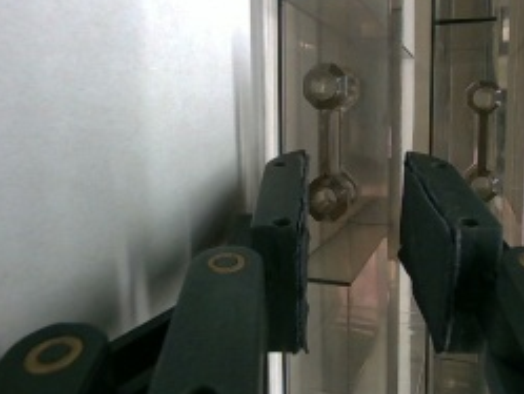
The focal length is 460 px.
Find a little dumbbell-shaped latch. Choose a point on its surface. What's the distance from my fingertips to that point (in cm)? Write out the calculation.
Where the fingertips would meet: at (353, 186), depth ≈ 11.2 cm
Little dumbbell-shaped latch: at (331, 85), depth ≈ 9.0 cm
Forward = object depth - fingertip depth = 9.0 - 11.2 = -2.2 cm
Right of the fingertips ≈ -0.6 cm
Down from the fingertips ≈ -2.1 cm
Straight-line distance = sqrt(forward^2 + right^2 + down^2) = sqrt((-2.2)^2 + (-0.6)^2 + (-2.1)^2) = 3.1 cm
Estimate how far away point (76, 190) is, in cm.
6.1
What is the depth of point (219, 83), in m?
0.096
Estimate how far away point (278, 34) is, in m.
0.103
